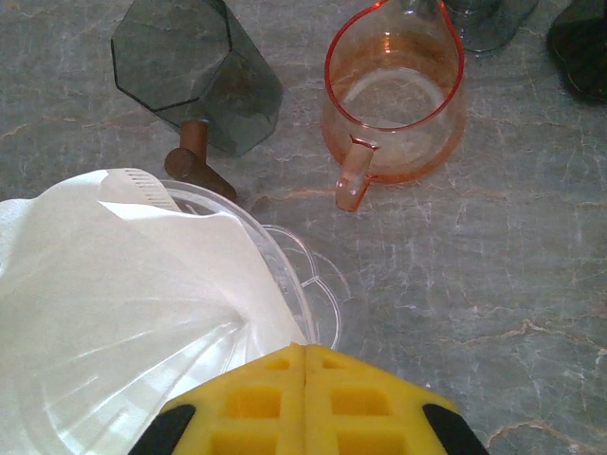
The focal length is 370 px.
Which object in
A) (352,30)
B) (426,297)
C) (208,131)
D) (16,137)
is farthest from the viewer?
(16,137)

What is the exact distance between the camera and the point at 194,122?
236 millimetres

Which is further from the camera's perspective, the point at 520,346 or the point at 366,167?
the point at 520,346

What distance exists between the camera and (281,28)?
1.026 ft

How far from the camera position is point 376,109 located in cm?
28.9

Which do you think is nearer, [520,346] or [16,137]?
[520,346]

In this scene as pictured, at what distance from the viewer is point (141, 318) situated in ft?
0.401

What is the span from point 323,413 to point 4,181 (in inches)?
17.10

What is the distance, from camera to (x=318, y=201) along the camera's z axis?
0.293m

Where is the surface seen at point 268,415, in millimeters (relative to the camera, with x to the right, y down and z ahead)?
(-8, 37, 72)

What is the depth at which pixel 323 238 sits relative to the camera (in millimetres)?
290

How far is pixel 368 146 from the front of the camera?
0.218 m

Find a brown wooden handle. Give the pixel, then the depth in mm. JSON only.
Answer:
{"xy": [193, 140], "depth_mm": 233}

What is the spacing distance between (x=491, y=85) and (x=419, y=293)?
0.533 ft

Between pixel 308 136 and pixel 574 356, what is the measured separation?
0.805ft

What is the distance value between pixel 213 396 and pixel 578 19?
12.86 inches

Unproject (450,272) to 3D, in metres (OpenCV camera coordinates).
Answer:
(0.104, 0.035, 0.268)

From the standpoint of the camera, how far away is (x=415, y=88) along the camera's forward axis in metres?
0.284
